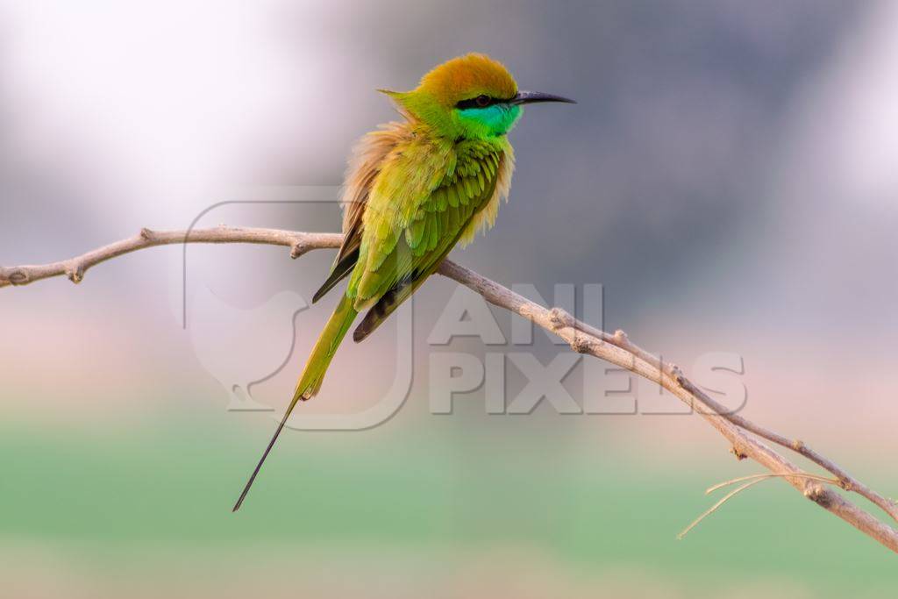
The depth of the bird at 416,200 is 47.9 cm.
The width of the bird at 416,200 is 5.5 cm.
At its longest, the bird at 416,200 measures roughly 19.8 cm.
